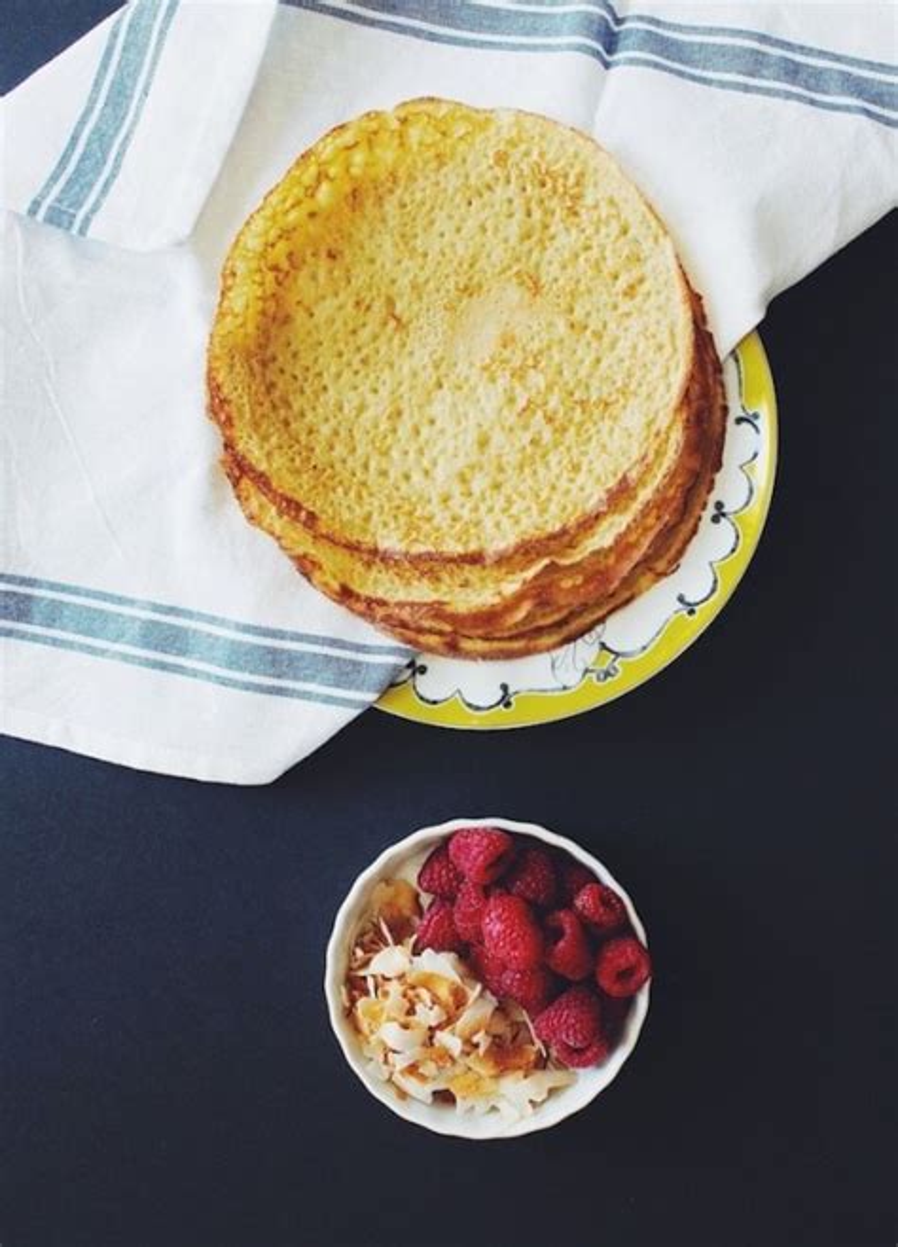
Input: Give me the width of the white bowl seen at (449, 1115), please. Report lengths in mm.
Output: ~96 mm
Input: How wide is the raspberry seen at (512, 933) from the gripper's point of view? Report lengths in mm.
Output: ~16 mm
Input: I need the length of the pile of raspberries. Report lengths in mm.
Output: ~76 mm
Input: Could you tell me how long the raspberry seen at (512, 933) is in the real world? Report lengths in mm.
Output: ~24 mm
